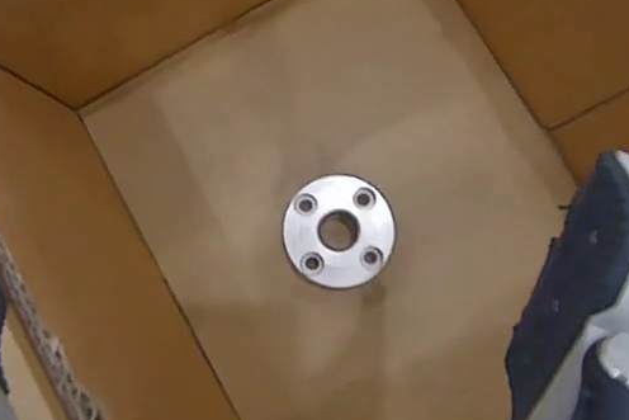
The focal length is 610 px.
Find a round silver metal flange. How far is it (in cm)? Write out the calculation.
Pixel: (336, 223)
Edge pixels: (339, 174), (339, 288)
Size in pixels = 288 - 174 = 114 px
Physical size ≈ 5.6 cm
Distance = focal length * physical size / size in pixels = 610 * 5.6 / 114 = 30.0 cm
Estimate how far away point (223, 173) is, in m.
0.330
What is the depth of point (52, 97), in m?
0.310
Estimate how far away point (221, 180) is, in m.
0.330
